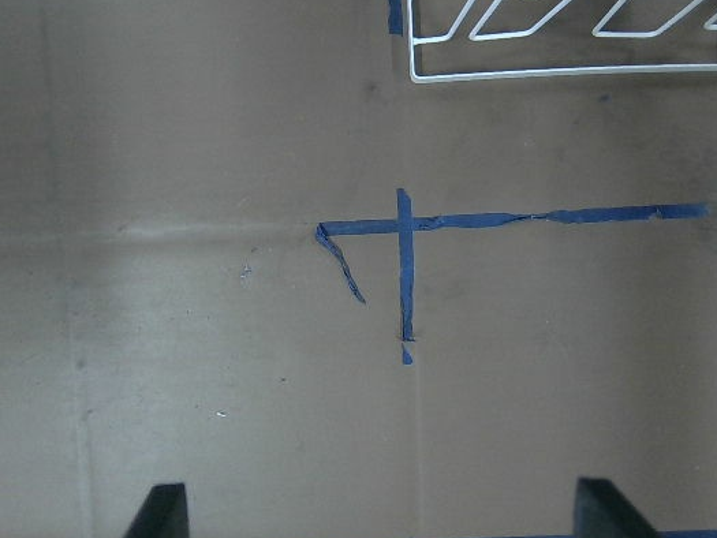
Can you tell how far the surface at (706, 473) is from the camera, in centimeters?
around 47.2 centimeters
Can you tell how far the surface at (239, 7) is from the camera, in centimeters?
around 44.5 centimeters
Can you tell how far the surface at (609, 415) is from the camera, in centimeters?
around 46.9 centimeters
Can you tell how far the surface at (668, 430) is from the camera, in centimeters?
around 47.0 centimeters
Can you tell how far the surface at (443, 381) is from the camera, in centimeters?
around 46.6 centimeters
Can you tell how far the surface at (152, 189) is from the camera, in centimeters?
around 45.5 centimeters
